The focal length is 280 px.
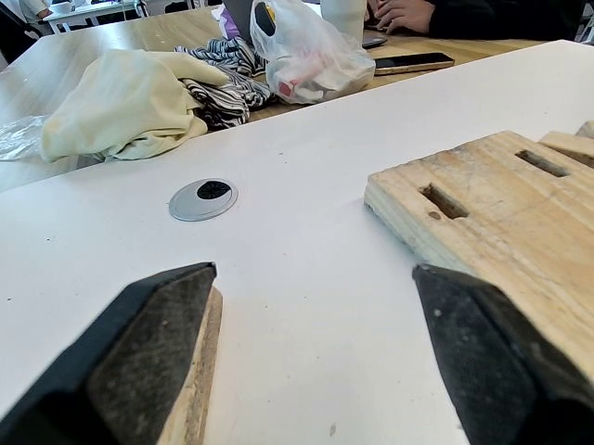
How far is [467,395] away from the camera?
67mm

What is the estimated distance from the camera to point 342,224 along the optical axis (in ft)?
0.695

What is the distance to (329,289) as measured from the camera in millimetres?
175

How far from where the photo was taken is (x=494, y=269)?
144mm

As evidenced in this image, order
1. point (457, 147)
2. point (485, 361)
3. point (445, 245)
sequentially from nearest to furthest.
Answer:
1. point (485, 361)
2. point (445, 245)
3. point (457, 147)

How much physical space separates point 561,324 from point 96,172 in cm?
38.0

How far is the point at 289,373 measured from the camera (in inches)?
5.65

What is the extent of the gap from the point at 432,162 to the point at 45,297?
0.286m

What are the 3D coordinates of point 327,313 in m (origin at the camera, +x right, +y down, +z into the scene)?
(0.013, 0.041, 0.165)

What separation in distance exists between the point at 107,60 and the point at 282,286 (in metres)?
0.350

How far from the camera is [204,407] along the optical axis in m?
0.131

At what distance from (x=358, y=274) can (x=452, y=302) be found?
108 mm

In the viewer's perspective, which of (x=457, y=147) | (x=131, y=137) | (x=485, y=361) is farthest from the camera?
(x=131, y=137)

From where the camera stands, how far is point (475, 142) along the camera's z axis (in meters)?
0.226

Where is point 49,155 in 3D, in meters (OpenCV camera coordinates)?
(-0.275, -0.095, 0.301)

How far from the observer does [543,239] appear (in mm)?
155

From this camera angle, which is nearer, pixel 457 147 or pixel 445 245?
pixel 445 245

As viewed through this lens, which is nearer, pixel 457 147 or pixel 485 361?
pixel 485 361

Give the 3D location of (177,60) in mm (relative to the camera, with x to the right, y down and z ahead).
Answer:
(-154, -221, 339)

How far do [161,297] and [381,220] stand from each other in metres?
0.173

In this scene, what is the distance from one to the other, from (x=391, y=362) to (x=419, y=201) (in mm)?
101

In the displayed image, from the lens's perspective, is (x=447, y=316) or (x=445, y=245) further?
(x=445, y=245)

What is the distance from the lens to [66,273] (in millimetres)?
199
